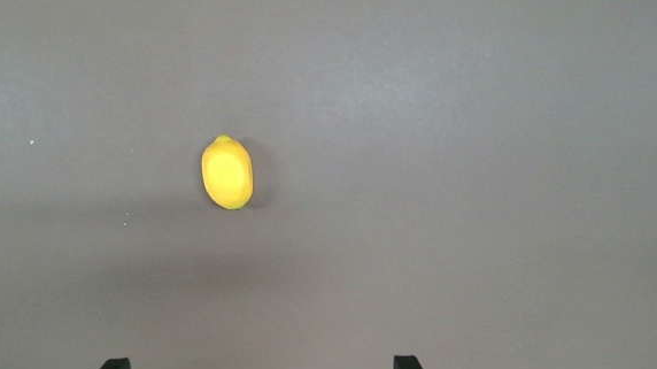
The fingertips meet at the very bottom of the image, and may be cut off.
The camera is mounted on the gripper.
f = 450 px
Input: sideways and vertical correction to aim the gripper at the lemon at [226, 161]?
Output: 0.063 m to the left, then 0.066 m up
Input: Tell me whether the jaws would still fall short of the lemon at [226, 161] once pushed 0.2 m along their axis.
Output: yes
